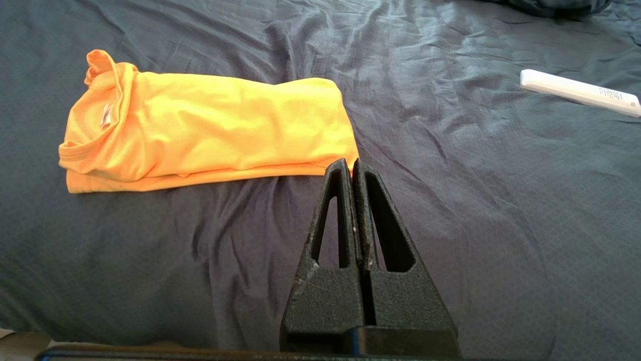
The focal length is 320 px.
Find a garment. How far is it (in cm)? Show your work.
Location: (210, 132)
Endpoints: (67, 122), (348, 115)
Apparent span = √((348 - 67)² + (122 - 115)²) = 281 px
Real span ≈ 28.6 cm
Depth = focal length · real span / apparent span = 320 · 28.6 / 281 = 32.6 cm
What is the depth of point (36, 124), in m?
0.363
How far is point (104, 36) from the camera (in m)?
0.502
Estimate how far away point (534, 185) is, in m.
0.363
